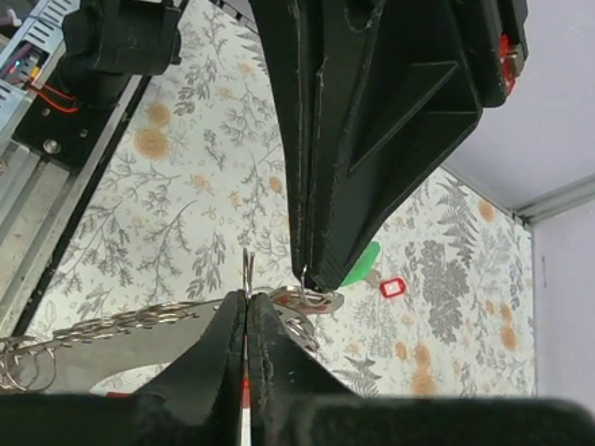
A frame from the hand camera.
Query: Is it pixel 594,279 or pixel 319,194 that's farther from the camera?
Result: pixel 594,279
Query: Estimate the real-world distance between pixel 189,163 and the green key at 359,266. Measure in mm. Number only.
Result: 442
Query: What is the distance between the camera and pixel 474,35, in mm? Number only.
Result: 160
